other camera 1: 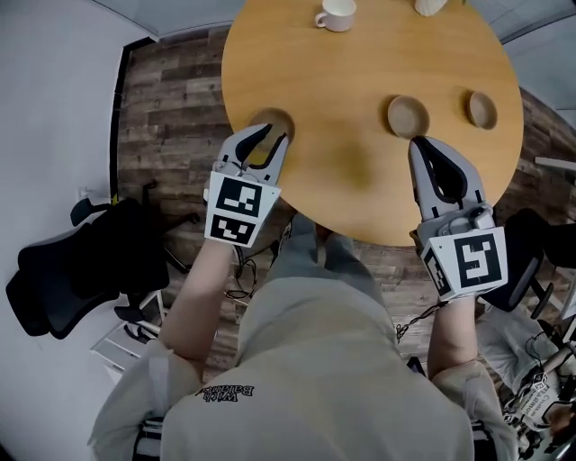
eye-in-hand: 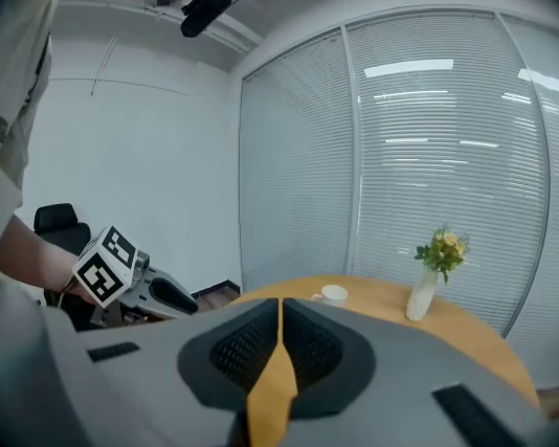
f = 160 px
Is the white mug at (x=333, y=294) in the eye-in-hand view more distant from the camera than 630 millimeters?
No
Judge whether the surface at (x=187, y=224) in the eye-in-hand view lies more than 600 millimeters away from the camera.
Yes
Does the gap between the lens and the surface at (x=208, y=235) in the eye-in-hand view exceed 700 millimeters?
Yes
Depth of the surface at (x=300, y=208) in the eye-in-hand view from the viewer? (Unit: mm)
1071
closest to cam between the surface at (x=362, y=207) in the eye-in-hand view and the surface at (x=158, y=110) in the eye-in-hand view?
surface at (x=362, y=207) in the eye-in-hand view
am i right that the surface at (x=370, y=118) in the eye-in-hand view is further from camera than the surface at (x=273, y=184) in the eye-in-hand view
No
